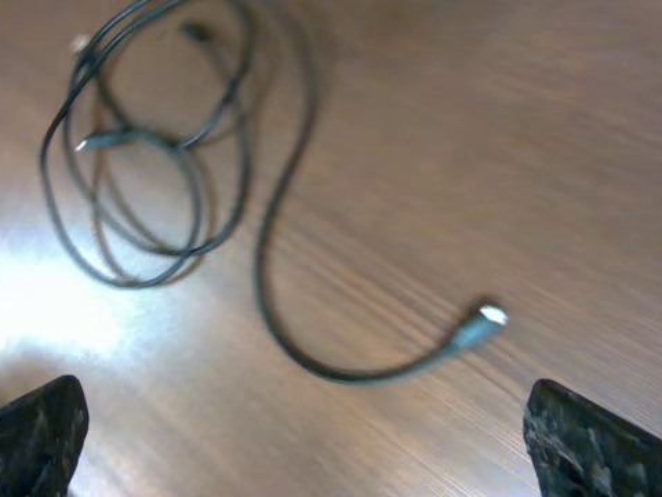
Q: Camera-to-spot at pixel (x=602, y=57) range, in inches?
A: 11.2
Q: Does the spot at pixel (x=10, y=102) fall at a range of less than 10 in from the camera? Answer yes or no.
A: no
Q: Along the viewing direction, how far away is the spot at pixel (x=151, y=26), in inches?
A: 15.8
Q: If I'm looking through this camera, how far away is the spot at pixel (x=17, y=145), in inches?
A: 17.8
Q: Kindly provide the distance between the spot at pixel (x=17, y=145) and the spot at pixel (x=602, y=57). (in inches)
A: 20.8
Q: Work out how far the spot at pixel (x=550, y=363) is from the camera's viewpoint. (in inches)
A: 11.2
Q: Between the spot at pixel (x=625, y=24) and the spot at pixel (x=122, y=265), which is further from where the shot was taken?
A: spot at pixel (x=122, y=265)
